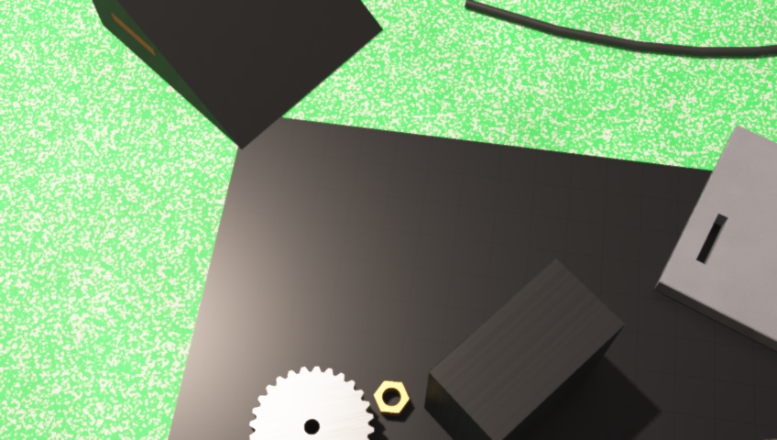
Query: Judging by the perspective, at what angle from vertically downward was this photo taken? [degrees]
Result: 25°
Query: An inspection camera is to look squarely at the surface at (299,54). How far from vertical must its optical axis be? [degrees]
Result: 32°
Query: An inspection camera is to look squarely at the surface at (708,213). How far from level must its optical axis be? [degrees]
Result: 90°
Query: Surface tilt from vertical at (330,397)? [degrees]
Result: 90°
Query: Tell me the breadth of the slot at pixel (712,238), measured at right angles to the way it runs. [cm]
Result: 0.5cm
